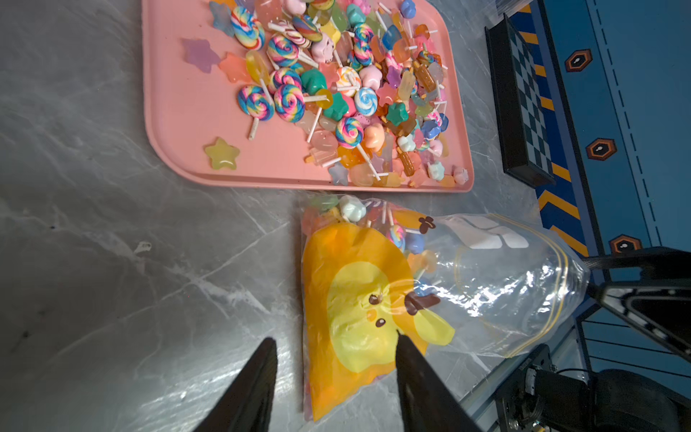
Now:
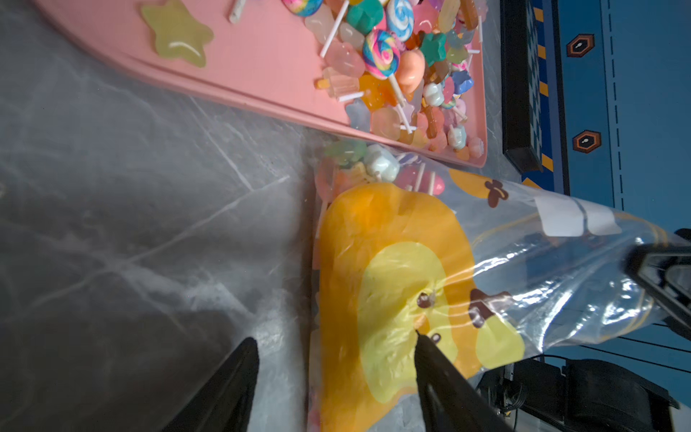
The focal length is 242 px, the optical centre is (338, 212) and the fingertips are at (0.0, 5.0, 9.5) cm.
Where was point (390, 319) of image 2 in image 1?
[348, 312]
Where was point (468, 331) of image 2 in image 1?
[406, 317]
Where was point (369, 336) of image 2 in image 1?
[335, 324]
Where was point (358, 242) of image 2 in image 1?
[326, 263]
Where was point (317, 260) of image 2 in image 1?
[303, 276]
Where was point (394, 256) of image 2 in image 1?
[351, 271]
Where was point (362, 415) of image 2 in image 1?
[337, 379]
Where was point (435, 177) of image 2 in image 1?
[391, 214]
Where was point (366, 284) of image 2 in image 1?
[332, 290]
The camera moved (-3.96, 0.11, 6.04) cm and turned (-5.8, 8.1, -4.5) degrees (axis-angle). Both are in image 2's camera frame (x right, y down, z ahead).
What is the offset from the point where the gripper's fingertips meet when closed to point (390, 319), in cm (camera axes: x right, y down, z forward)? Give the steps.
Same point in image 1: (348, 312)
Lens distortion: small
Without the rotation = (348, 312) rotated by (5.8, -8.1, 4.5) degrees = (307, 284)
Shift in x = 307 - 390 = -83 px
Pixels from centre = 307 - 338 = -31 px
Depth = (focal length × move right - pixels from centre × move ahead) / shift = (242 × (-3.96) - (-31) × 6.04) / (-83) = (-958.32 - (-187.24)) / (-83) = -771.08 / (-83) = 9.3 cm
Right of the camera ≈ 2.0 cm
Down from the camera ≈ 3.8 cm
Offset = (right, down, depth) - fingertips = (2.0, 3.8, 9.3) - (0.0, 5.0, 9.5) = (2.0, -1.2, -0.2) cm
Is that point where the fingertips would close? maybe
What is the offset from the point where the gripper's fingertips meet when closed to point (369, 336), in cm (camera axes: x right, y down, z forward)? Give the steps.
Same point in image 1: (335, 324)
Lens distortion: small
Without the rotation = (335, 324) rotated by (5.8, -8.1, 4.5) degrees = (294, 295)
Shift in x = 294 - 369 = -75 px
Pixels from centre = 294 - 338 = -44 px
Depth = (focal length × move right - pixels from centre × move ahead) / shift = (242 × (-3.96) - (-44) × 6.04) / (-75) = (-958.32 - (-265.76)) / (-75) = -692.56 / (-75) = 9.2 cm
Right of the camera ≈ 1.2 cm
Down from the camera ≈ 4.4 cm
Offset = (right, down, depth) - fingertips = (1.2, 4.4, 9.2) - (0.0, 5.0, 9.5) = (1.2, -0.6, -0.3) cm
Is that point where the fingertips would close? yes
